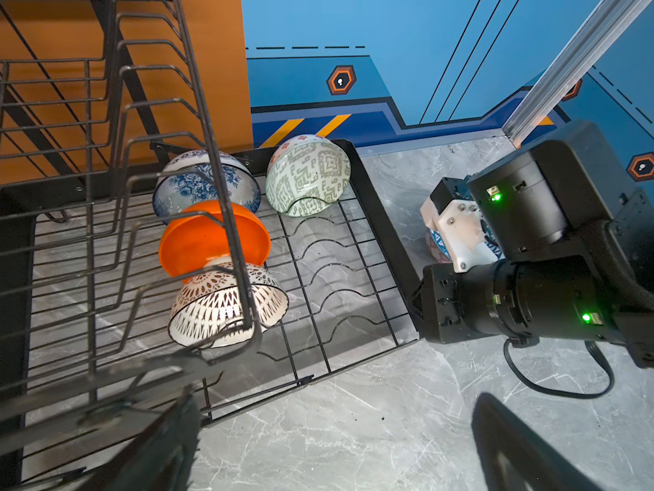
Of the two objects the white lattice bowl at pixel <206, 310> and the plain orange bowl at pixel <195, 240>, the closer one to the fingertips is the white lattice bowl.
Side of the pale green patterned bowl at pixel <310, 166> the gripper is on (as seen in the image): right
In image terms, the vertical direction the pale green patterned bowl at pixel <310, 166> must move to reach the white lattice bowl at pixel <206, 310> is down.
